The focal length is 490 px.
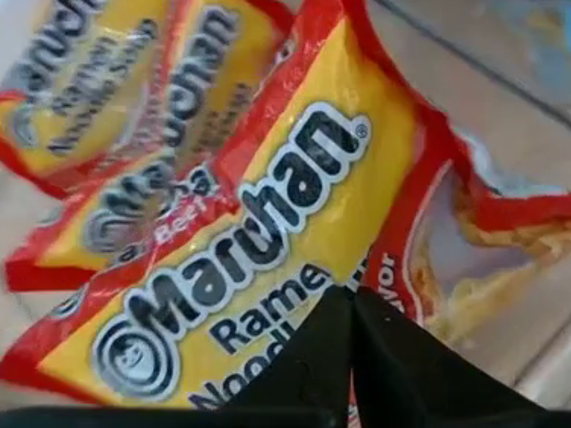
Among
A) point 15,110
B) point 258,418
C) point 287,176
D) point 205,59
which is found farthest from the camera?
point 15,110

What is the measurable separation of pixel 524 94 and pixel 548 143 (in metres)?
0.03

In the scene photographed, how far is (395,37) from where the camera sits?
24.6cm

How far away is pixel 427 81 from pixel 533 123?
0.05 metres

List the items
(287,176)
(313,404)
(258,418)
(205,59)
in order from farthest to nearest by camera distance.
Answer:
(205,59), (287,176), (313,404), (258,418)

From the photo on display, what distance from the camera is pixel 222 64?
17.1 centimetres

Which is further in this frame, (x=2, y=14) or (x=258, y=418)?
(x=2, y=14)

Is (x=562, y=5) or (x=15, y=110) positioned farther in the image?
(x=15, y=110)

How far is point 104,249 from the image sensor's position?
169 mm

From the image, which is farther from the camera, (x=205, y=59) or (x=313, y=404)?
(x=205, y=59)

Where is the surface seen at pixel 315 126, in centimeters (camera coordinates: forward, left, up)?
(13.0, -0.8, 2.3)

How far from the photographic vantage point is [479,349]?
0.22 metres

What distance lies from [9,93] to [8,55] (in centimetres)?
15.6

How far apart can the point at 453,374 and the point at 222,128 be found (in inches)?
5.01

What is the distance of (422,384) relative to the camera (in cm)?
6.3

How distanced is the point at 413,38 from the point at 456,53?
2.2cm

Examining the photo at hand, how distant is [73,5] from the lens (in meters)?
0.19

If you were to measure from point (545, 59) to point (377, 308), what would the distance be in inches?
7.43

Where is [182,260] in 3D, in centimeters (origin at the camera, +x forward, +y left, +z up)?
(13.3, 2.8, -1.3)

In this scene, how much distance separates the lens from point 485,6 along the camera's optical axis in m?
0.23

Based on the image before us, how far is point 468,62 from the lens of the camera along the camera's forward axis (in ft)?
0.77

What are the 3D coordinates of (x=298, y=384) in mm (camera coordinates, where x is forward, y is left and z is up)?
(63, -2, -22)

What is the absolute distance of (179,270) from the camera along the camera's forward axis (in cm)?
13.3
